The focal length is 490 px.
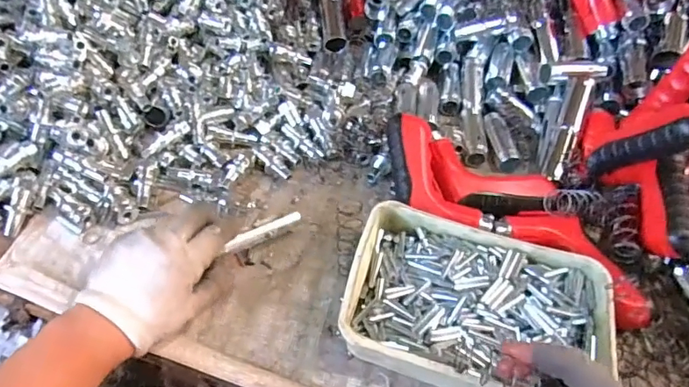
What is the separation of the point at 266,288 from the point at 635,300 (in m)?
0.294

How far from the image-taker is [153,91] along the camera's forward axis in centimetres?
50.9

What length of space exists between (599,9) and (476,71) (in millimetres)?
145

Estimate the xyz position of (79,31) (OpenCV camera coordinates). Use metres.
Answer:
(-0.270, -0.165, 0.492)

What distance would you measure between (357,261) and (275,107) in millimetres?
213

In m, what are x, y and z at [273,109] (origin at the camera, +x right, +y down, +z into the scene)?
(-0.076, -0.090, 0.524)

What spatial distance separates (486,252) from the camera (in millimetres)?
420

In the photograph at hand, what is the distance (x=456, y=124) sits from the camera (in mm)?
568

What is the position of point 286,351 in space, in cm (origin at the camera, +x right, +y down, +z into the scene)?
(-4.5, 12.3, 38.0)

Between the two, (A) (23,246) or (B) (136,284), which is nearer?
(B) (136,284)

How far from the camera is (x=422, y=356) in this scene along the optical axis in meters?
0.360

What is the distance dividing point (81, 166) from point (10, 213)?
71 mm

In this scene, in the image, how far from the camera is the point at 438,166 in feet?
1.580

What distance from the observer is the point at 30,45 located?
1.539ft

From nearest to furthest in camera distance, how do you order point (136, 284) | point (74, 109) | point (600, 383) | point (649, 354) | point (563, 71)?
point (600, 383), point (136, 284), point (649, 354), point (74, 109), point (563, 71)

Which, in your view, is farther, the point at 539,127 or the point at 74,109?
the point at 539,127

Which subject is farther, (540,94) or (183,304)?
(540,94)

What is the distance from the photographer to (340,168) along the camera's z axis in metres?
0.506

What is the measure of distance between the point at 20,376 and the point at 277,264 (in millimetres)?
203

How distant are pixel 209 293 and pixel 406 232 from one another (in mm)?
178

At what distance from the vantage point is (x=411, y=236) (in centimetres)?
43.7

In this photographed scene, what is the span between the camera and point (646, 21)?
0.554m

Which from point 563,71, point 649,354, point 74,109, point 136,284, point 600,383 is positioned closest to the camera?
point 600,383
